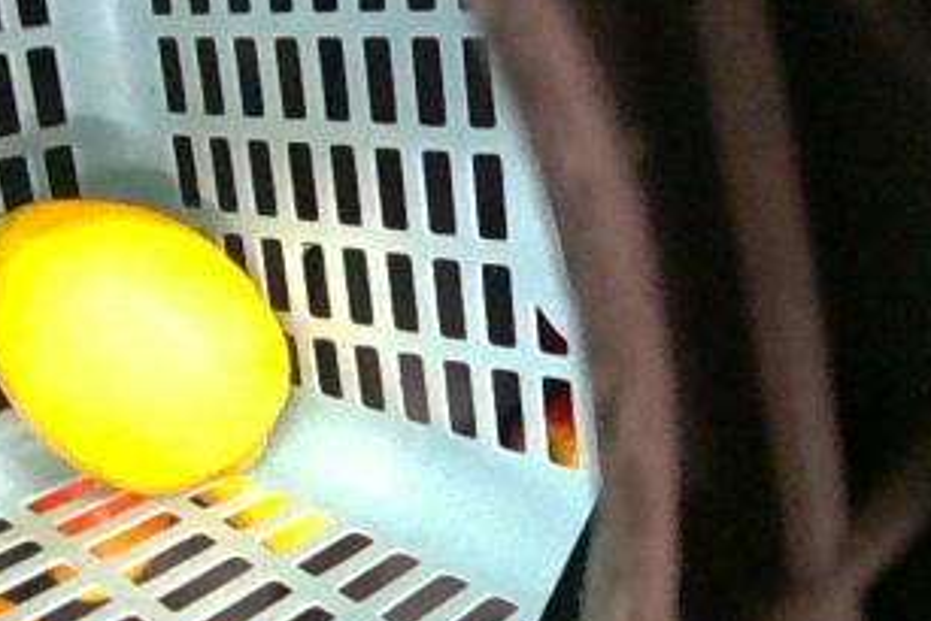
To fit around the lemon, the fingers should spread 8.6 centimeters.
